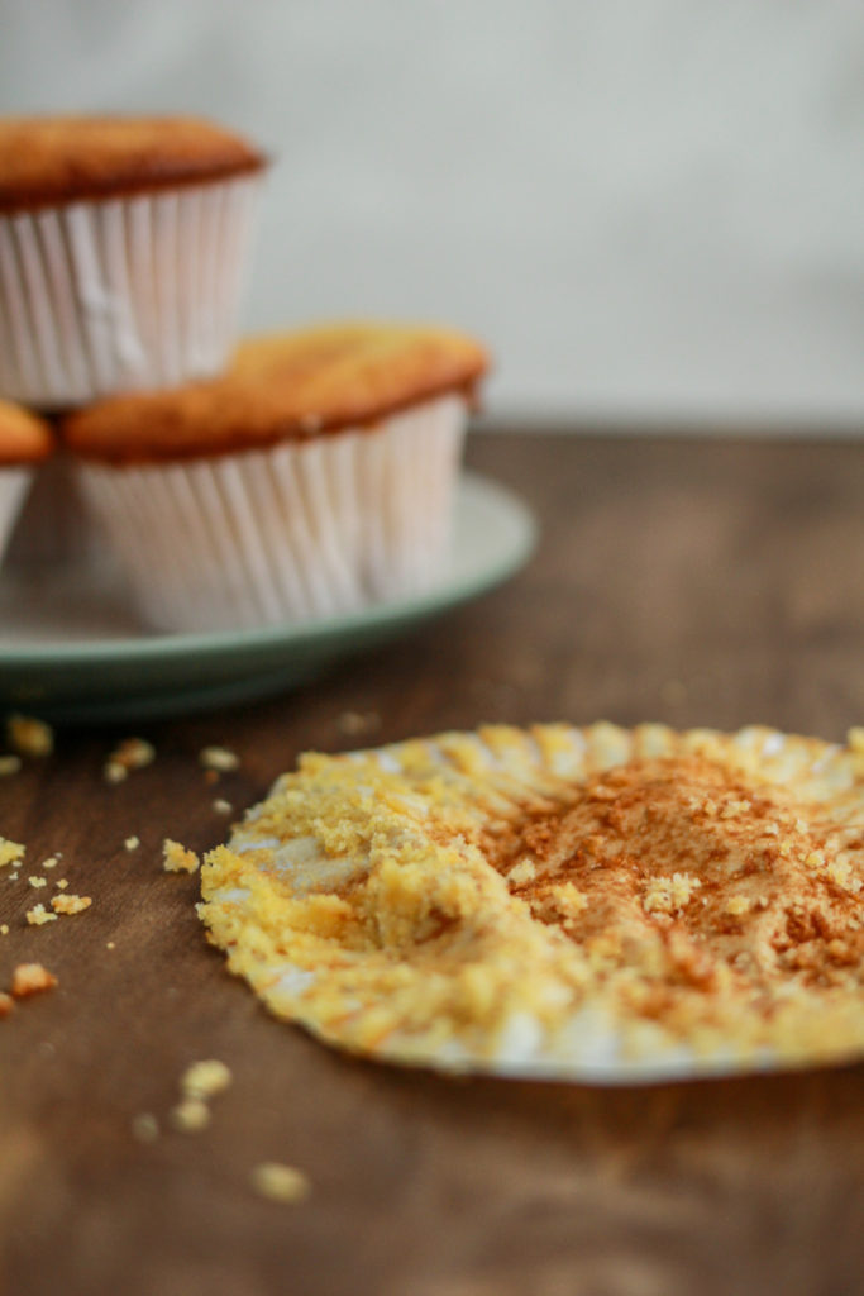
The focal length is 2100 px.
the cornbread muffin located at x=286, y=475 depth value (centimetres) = 36.4
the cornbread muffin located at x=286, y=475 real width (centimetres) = 6.5
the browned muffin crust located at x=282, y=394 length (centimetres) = 7.4
